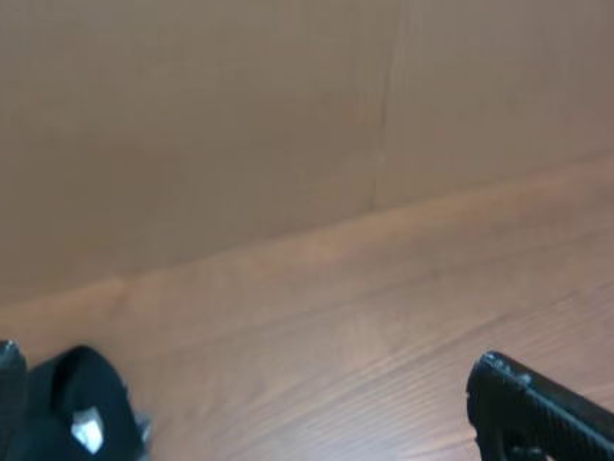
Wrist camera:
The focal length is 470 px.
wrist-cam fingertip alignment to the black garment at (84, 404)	left: 6.5 inches, down: 12.2 inches
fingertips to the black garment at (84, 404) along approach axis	10.0 inches
